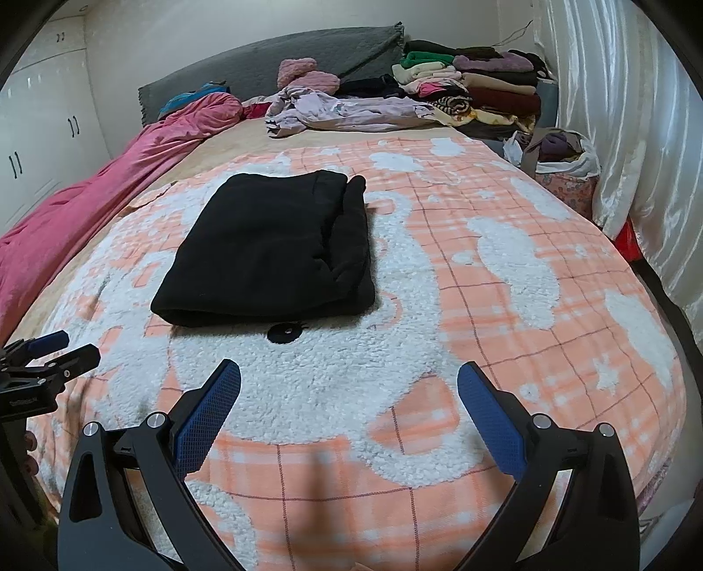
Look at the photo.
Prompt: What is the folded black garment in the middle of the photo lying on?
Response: The orange and white plaid blanket.

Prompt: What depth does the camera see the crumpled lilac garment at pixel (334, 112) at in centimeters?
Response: That's 81.6 centimeters.

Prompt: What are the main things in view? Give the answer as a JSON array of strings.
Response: ["bed", "orange and white plaid blanket", "folded black garment", "pink bedding", "crumpled lilac cloth", "pile of folded clothes", "grey headboard", "white curtain", "white wardrobe", "gripper jaws with blue pads"]

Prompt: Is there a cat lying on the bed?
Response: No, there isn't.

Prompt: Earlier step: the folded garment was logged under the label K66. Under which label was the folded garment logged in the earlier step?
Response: The folded garment was logged under the label K66.

